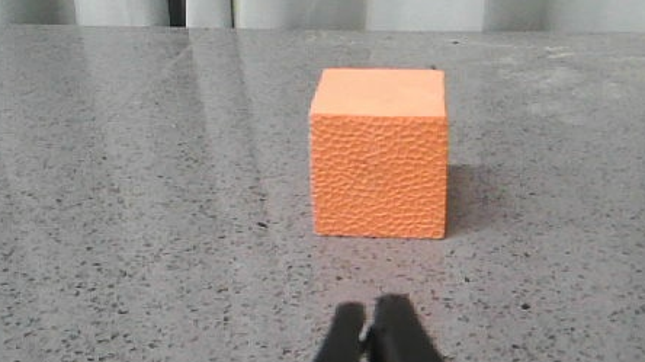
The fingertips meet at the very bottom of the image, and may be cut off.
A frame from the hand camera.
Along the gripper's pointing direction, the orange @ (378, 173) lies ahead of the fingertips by 188mm.
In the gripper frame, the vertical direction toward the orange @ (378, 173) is down.
